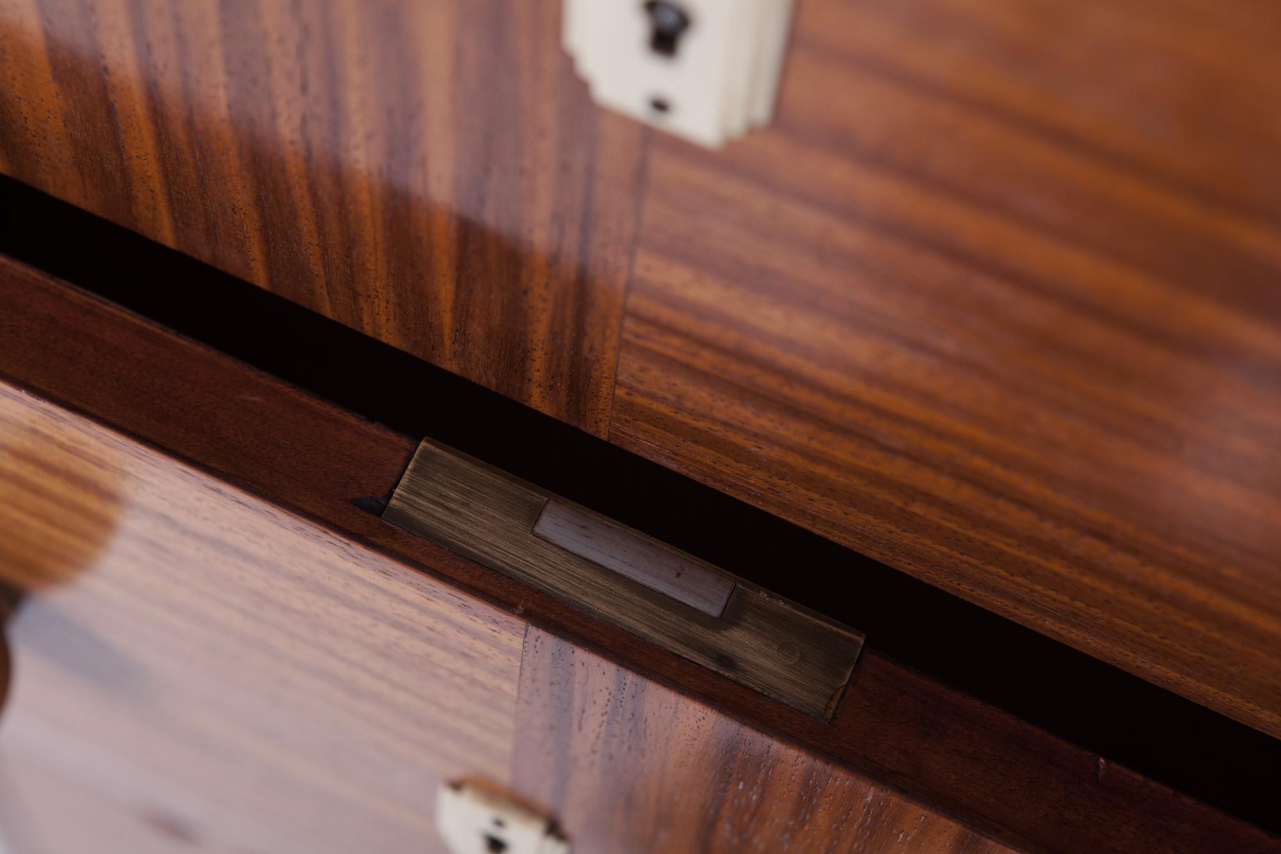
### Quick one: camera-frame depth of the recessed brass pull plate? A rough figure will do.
Roughly 228mm

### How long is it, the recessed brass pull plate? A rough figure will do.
Roughly 63mm

